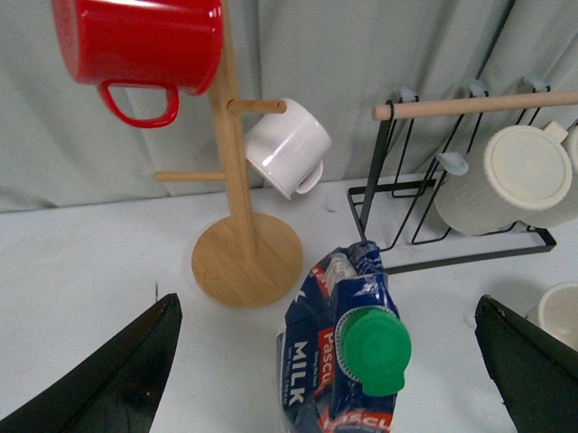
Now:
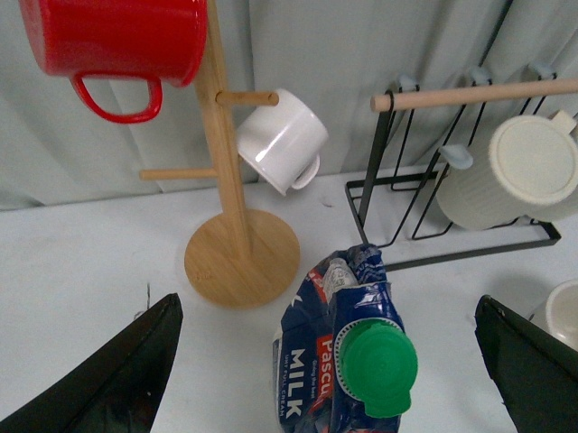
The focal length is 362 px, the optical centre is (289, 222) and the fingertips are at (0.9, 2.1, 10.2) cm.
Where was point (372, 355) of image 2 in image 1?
[369, 338]
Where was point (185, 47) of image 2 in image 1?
[202, 58]
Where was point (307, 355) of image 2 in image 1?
[310, 347]
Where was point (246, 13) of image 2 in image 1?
[255, 28]
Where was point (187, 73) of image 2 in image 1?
[203, 82]
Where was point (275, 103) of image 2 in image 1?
[283, 111]
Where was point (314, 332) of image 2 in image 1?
[317, 325]
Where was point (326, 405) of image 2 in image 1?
[327, 391]
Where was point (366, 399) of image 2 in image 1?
[363, 378]
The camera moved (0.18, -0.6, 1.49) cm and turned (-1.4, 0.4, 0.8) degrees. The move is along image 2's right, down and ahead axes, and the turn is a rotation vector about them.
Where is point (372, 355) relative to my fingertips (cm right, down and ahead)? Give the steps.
Match in image 1: (369, 338)
Lens distortion: small
Without the rotation = (369, 338) rotated by (1.4, -0.4, -0.8) degrees = (367, 327)
Disparity in y = 327 - 355 = -28 px
Pixels from centre = 327 - 222 = 105 px
Depth = (focal length * move down - pixels from centre * move ahead) / disparity = (362 * (-0.6) - 105 * 1.49) / (-28) = (-217.2 - 156.45) / (-28) = -373.65 / (-28) = 13.3 cm
Right of the camera = (x - centre x) * depth / focal length = (372 - 289) * 13.3 / 362 = 3.0 cm
Down from the camera = (y - centre y) * depth / focal length = (355 - 222) * 13.3 / 362 = 4.9 cm
From the fingertips = (right, down, depth) - fingertips = (3.0, 4.9, 13.3) - (0.9, 2.1, 10.2) = (2.1, 2.8, 3.1) cm
Is that point where the fingertips would close? no
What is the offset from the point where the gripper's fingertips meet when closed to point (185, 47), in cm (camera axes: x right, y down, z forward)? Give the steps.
Match in image 1: (202, 58)
Lens distortion: small
Without the rotation = (202, 58) rotated by (1.4, -0.4, -0.8) degrees = (196, 48)
Disparity in x = 196 - 185 = 11 px
Pixels from centre = 196 - 289 = -93 px
Depth = (focal length * move right - pixels from centre * move ahead) / disparity = (362 * 0.18 - (-93) * 1.49) / 11 = (65.16 - (-138.57)) / 11 = 203.73 / 11 = 18.5 cm
Right of the camera = (x - centre x) * depth / focal length = (185 - 289) * 18.5 / 362 = -5.3 cm
Down from the camera = (y - centre y) * depth / focal length = (47 - 222) * 18.5 / 362 = -8.9 cm
From the fingertips = (right, down, depth) - fingertips = (-5.3, -8.9, 18.5) - (0.9, 2.1, 10.2) = (-6.2, -11.0, 8.3) cm
Is that point where the fingertips would close? no
